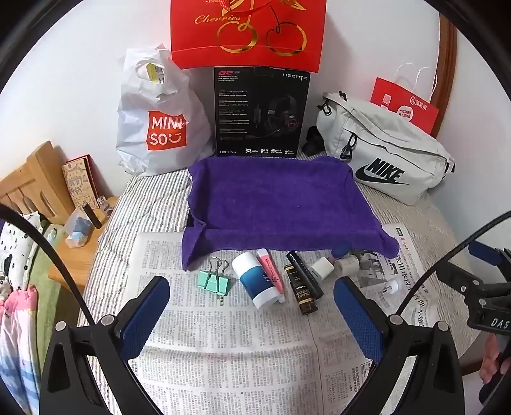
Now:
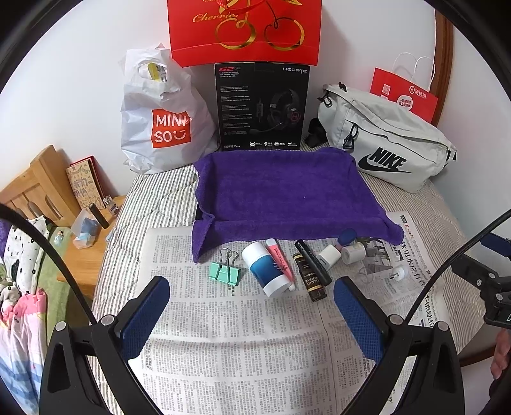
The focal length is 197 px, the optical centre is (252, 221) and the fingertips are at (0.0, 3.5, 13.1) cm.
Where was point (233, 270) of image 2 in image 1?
[222, 280]
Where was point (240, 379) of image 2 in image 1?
[226, 390]
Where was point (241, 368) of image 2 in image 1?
[227, 379]
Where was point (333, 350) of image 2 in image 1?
[322, 364]
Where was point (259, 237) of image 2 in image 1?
[250, 247]
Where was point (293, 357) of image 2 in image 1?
[281, 370]
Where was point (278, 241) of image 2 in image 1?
[270, 251]
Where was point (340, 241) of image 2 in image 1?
[334, 254]
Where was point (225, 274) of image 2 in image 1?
[214, 283]
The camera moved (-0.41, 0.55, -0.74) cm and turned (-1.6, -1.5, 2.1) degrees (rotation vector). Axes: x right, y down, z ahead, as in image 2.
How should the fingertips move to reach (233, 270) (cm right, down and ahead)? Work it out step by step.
In image 1: (222, 280)
Lens distortion: small
With the camera's turn undone = (222, 280) rotated by (1.6, 1.5, -2.1) degrees = (230, 275)
Shift in y = 275 - 270 = 5 px, too small to triangulate
Depth ≈ 26.2 cm
Right of the camera ≈ -2.6 cm
Down from the camera ≈ 6.7 cm
From the fingertips = (right, down, depth) - fingertips = (-2.6, 6.7, 26.2) - (0.0, 3.5, 13.1) = (-2.6, 3.2, 13.1) cm
Would the fingertips close on that exact spot? no
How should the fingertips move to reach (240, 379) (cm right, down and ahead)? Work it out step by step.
In image 1: (226, 390)
Lens distortion: too large to triangulate
Depth ≈ 17.6 cm
Right of the camera ≈ -1.4 cm
Down from the camera ≈ 18.7 cm
From the fingertips = (right, down, depth) - fingertips = (-1.4, 18.7, 17.6) - (0.0, 3.5, 13.1) = (-1.4, 15.2, 4.5) cm
Would the fingertips close on that exact spot? no
